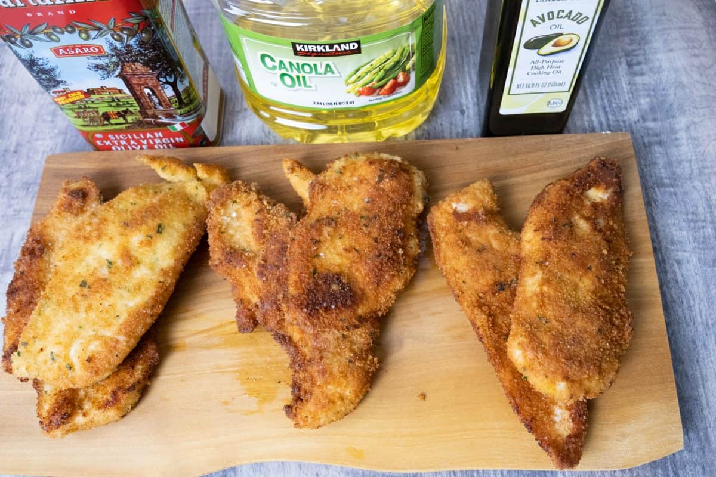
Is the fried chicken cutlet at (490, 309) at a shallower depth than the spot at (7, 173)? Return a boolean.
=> True
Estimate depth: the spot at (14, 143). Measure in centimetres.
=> Looks like 63.6 centimetres.
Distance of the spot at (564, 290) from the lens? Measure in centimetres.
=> It's about 48.4 centimetres away.
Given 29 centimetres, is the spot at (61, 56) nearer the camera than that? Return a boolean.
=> False
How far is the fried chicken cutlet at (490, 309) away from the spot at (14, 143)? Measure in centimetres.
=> Straight line: 38.9 centimetres.
